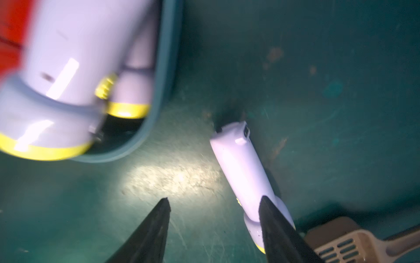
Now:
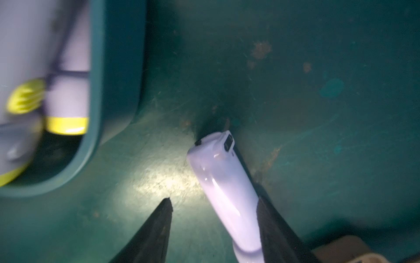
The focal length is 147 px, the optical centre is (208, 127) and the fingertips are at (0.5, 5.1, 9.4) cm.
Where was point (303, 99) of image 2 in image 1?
[308, 97]
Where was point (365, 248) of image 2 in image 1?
[355, 226]
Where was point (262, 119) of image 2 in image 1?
[273, 113]
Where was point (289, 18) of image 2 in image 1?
[299, 28]
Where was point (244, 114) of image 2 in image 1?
[257, 108]
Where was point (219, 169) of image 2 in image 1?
[239, 153]
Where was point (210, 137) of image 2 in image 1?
[229, 126]
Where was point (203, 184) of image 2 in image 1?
[223, 165]
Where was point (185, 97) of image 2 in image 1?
[208, 92]
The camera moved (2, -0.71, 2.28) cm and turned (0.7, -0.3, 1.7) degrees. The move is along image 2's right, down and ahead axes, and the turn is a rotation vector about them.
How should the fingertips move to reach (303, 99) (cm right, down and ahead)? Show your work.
Match in image 1: (308, 97)
Lens distortion: small
With the camera's turn undone = (308, 97) rotated by (-0.7, 0.3, -1.7) degrees = (308, 96)
Disparity in x = 308 - 303 = 5 px, too small to triangulate
Depth: about 13.0 cm
Right of the camera: about 8.3 cm
Down from the camera: about -2.3 cm
Offset = (right, down, depth) - fingertips = (8.3, -2.3, 13.0) - (0.5, 5.1, 9.4) = (7.8, -7.4, 3.6) cm
If I closed now, would that point be between the fingertips? no
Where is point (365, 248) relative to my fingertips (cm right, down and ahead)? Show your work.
Match in image 1: (355, 226)
Lens distortion: small
With the camera's turn undone = (355, 226) rotated by (-0.7, 0.3, -1.7) degrees = (361, 225)
Disparity in y = 225 - 248 = -23 px
Pixels from centre = 225 - 127 = 98 px
Depth = (focal length * move down - pixels from centre * move ahead) / disparity = (147 * (-0.71) - 98 * 2.28) / (-23) = (-104.37 - 223.44) / (-23) = -327.81 / (-23) = 14.3 cm
Right of the camera: about 15.2 cm
Down from the camera: about 11.0 cm
Offset = (right, down, depth) - fingertips = (15.2, 11.0, 14.3) - (0.5, 5.1, 9.4) = (14.7, 5.9, 4.9) cm
If I closed now, would that point be between the fingertips? no
